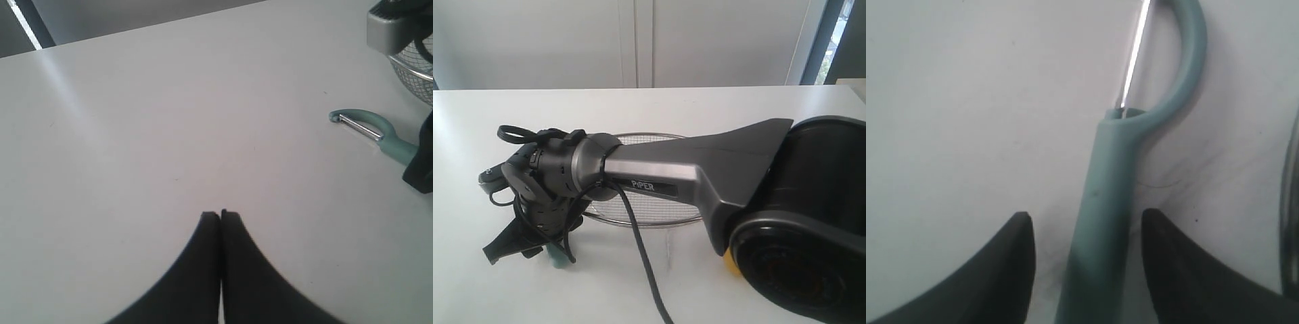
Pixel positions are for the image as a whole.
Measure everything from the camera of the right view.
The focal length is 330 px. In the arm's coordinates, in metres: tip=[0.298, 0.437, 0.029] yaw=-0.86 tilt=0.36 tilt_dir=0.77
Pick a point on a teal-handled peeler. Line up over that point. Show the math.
Teal-handled peeler: at (1103, 223)
Spot straight below the gripper: (1086, 240)
Offset right in the picture ≈ 0.006 m
Offset up in the picture ≈ 0.007 m
Picture right, in the arm's axes = (cos(yaw), sin(yaw)) = (cos(-0.86), sin(-0.86)) = (0.652, -0.758)
Picture up, in the arm's axes = (-sin(yaw), cos(yaw)) = (0.758, 0.652)
Move = offset right × picture right + offset up × picture up = 0.006 × (0.652, -0.758) + 0.007 × (0.758, 0.652) = (0.009, 0.000) m
Target = tip + move = (0.298, 0.437) + (0.009, 0.000) = (0.307, 0.437) m
Length of the move = √(0.009² + 0.000²) = 0.009 m
Already lined up (within 0.02 m)? 0.009 < 0.02, so yes
